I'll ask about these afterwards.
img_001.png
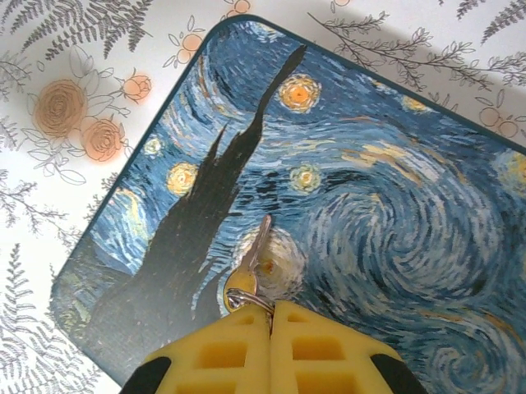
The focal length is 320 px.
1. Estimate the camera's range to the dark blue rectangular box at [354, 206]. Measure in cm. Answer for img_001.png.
9.5
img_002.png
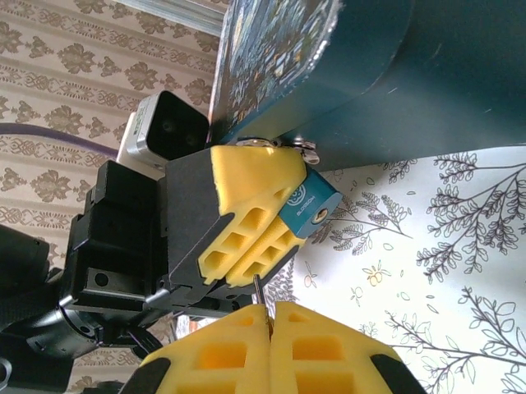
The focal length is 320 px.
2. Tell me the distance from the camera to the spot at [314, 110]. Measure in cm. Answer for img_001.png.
10.0
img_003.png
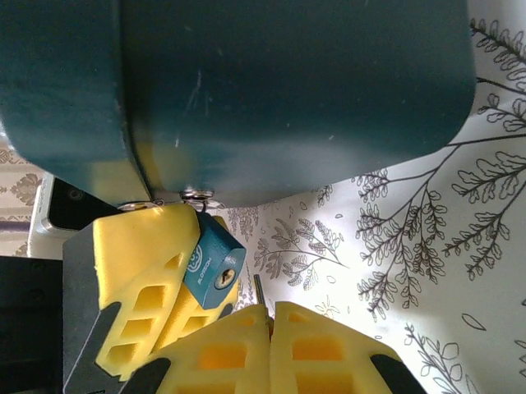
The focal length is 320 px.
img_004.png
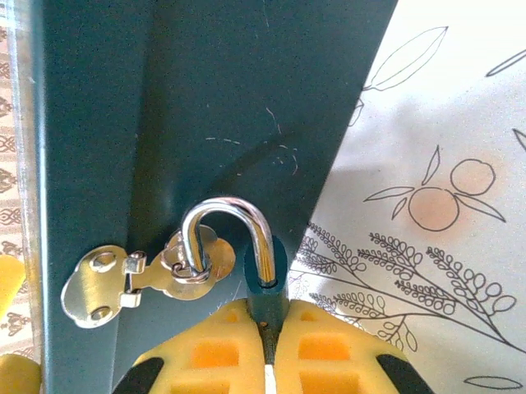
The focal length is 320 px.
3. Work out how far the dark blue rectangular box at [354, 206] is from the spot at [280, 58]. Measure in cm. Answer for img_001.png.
5.3
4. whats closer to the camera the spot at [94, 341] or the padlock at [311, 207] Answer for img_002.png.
padlock at [311, 207]
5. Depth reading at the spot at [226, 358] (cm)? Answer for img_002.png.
7.3
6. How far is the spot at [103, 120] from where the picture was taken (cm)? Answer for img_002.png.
71.2
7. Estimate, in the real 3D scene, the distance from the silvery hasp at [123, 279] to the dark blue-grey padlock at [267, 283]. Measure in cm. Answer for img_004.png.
3.6
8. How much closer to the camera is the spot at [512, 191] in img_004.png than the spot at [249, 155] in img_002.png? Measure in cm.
6.7
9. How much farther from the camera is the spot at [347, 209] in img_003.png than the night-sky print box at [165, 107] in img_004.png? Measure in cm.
5.3
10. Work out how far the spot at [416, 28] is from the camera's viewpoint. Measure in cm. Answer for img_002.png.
6.4
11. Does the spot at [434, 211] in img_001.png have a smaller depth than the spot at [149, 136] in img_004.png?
No
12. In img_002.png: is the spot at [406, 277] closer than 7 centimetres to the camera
No
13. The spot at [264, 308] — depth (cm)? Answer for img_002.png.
8.7
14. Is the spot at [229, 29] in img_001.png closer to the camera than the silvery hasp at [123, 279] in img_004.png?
No
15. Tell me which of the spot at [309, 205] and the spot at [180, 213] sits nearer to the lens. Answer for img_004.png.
spot at [180, 213]
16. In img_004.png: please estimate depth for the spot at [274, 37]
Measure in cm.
7.1
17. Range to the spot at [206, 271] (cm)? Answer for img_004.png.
8.9
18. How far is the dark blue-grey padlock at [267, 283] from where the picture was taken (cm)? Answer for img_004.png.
8.2
